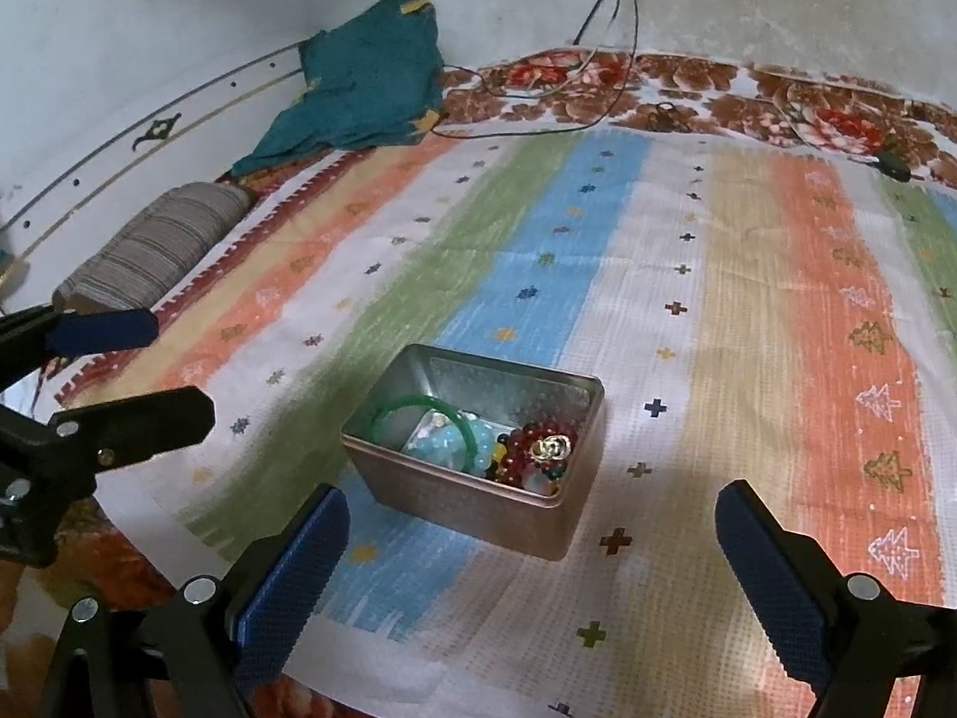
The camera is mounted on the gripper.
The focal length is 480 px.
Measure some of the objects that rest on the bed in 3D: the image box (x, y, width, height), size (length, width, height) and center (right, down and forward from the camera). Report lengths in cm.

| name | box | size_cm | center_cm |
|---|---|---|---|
| metal rectangular tin | [342, 343, 263, 217] | [16.6, 10.8, 6.1] | [-0.6, 5.4, 30.2] |

